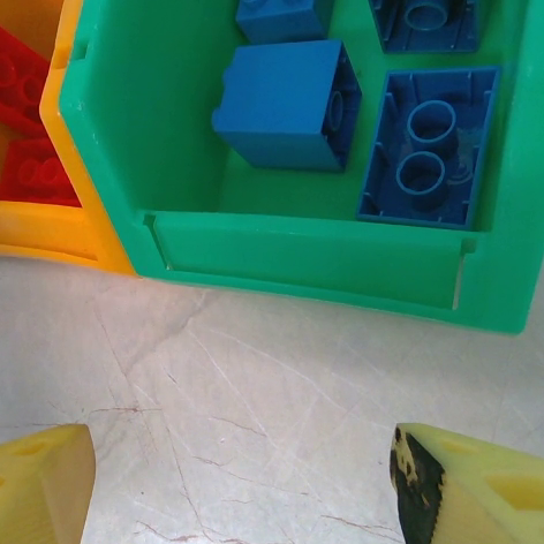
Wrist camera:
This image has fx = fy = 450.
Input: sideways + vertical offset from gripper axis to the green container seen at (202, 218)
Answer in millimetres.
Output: 12 to the left; 28 up
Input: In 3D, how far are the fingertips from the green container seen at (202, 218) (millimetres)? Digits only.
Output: 70
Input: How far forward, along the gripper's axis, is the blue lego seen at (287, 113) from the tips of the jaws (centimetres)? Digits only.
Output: 8.4
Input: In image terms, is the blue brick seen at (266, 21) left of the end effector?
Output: no
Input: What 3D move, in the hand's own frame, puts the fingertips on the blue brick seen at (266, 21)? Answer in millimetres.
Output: 10 to the right; 84 up; 128 forward
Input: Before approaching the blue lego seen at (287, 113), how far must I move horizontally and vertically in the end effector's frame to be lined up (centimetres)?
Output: 1.5 to the right; 5.6 up
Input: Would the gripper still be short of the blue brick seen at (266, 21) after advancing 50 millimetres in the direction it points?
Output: yes
